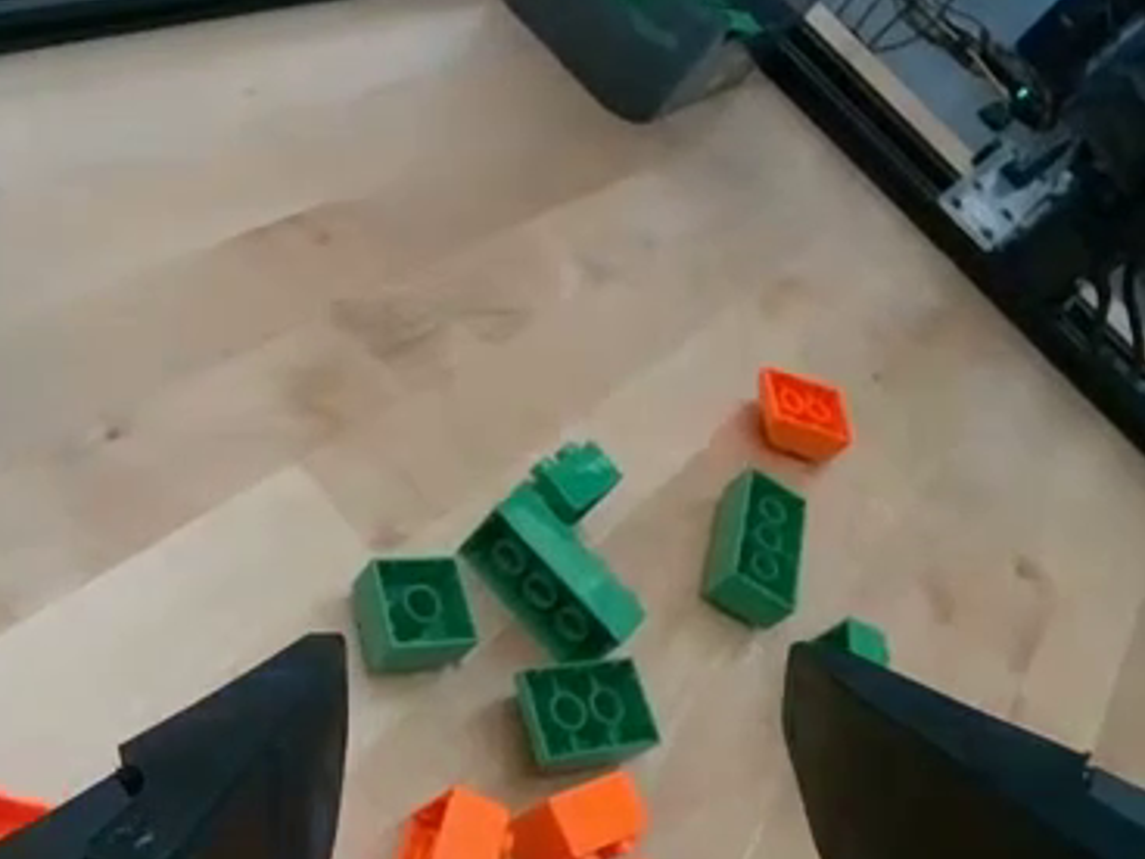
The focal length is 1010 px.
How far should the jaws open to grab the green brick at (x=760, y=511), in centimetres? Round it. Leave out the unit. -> 4
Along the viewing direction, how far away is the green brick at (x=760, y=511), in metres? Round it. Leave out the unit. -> 0.44
